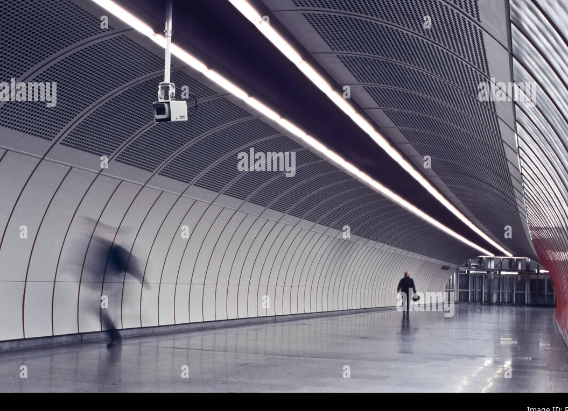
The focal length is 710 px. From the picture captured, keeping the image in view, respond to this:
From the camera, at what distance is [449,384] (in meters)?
12.8

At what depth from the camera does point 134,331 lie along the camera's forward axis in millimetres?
21495

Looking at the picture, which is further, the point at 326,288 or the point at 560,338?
the point at 326,288

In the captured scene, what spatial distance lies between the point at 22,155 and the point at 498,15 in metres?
10.9

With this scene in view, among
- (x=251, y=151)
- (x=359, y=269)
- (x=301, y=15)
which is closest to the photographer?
(x=301, y=15)

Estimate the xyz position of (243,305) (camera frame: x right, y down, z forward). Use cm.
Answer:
(-168, 414, 2952)

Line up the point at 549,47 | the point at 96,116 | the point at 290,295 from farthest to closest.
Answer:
the point at 290,295, the point at 96,116, the point at 549,47

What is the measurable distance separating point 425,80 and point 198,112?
616cm

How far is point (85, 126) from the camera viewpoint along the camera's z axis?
16041mm

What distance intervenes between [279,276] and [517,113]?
69.4ft

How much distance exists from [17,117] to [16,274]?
4154mm

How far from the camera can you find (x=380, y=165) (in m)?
26.2

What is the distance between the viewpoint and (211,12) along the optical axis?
1313 cm

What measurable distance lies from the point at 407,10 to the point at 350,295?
36366mm

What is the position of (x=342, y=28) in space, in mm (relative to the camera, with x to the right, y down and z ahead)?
(992, -3028, 12067)

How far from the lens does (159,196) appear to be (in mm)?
21506

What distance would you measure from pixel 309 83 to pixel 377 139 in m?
2.86

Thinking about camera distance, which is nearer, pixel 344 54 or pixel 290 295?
pixel 344 54

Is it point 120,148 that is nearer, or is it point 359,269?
point 120,148

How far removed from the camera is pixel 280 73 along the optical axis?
16.8m

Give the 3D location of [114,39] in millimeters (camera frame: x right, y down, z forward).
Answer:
(-3062, -3018, 12709)

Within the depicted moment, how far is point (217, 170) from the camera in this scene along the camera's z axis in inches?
888

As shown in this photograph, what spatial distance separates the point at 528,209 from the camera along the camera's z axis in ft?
87.7
